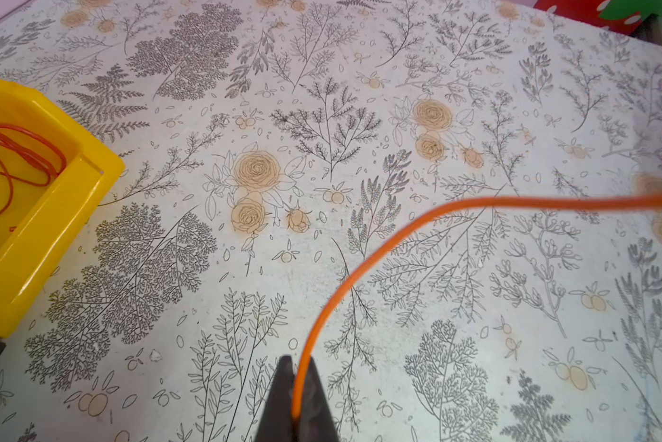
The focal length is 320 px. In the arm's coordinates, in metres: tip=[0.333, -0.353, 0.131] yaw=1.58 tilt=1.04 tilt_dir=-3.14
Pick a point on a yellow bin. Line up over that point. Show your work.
Yellow bin: at (52, 234)
Spot straight below the gripper: (292, 393)
Offset right in the picture ≈ -0.150 m
Offset up in the picture ≈ 0.079 m
Picture right, in the arm's axes = (cos(yaw), sin(yaw)) = (cos(1.58), sin(1.58)) = (-0.009, 1.000)
Picture up, in the arm's axes = (-sin(yaw), cos(yaw)) = (-1.000, -0.009)
Move = offset right × picture right + offset up × picture up = -0.150 × (-0.009, 1.000) + 0.079 × (-1.000, -0.009) = (-0.078, -0.151) m
Target = tip + move = (0.333, -0.353) + (-0.078, -0.151) = (0.255, -0.504) m
Length of the move = √((-0.078)² + (-0.151)²) = 0.170 m
Lined up to begin with (within 0.02 m)? 0.170 ≥ 0.02, so no
